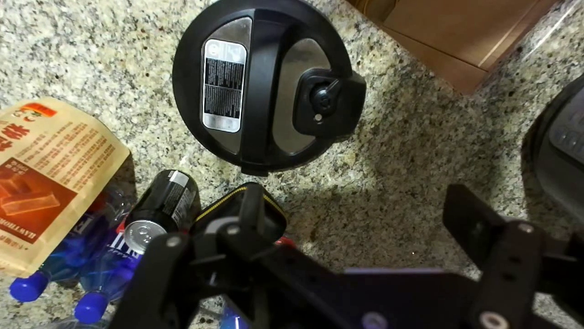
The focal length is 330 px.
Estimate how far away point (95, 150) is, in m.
0.431
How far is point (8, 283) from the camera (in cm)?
60.7
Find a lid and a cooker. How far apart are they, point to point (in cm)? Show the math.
Lid: pixel (264, 92), depth ≈ 38.8 cm
Cooker: pixel (563, 146), depth ≈ 39.9 cm
Offset in the image plane ≈ 36.0 cm
Depth offset = 39.9 - 38.8 = 1.1 cm
Total distance = sqrt(offset in the image plane^2 + depth offset^2) = sqrt(36.0^2 + 1.1^2) = 36.0 cm
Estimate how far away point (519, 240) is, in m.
0.109
